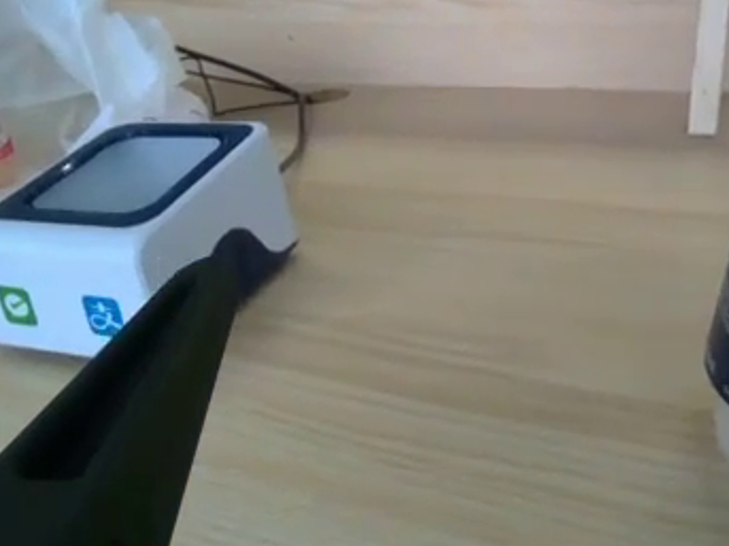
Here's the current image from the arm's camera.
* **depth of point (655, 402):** 230 mm
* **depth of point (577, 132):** 473 mm
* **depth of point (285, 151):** 535 mm
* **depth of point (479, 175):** 438 mm
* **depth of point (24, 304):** 308 mm
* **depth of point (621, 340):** 264 mm
